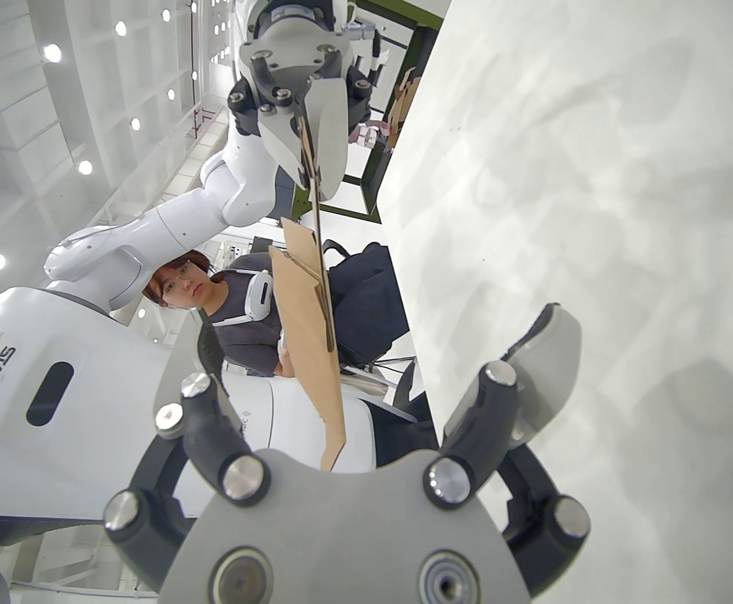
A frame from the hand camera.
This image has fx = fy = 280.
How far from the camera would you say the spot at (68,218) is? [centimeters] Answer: Looks like 381.3 centimeters.
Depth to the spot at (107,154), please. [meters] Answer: The depth is 4.187 meters.
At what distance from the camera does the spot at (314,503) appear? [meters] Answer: 0.054 meters, roughly.
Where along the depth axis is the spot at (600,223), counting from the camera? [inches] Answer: Around 7.4 inches.
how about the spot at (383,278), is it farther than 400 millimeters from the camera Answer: Yes.
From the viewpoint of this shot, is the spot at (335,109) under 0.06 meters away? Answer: No.
